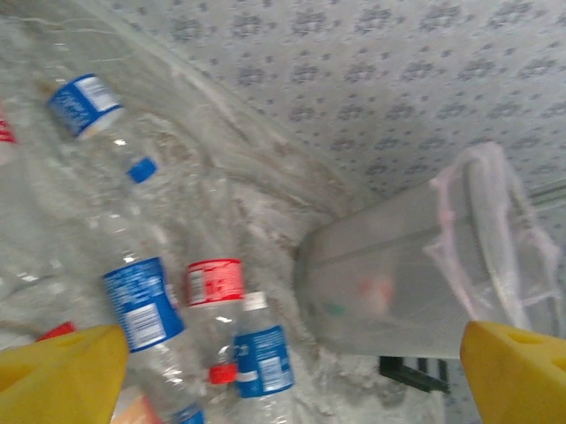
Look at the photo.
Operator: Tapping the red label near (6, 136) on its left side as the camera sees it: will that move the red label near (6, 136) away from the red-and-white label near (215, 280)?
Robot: No.
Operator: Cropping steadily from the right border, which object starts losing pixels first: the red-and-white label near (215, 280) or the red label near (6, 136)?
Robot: The red-and-white label.
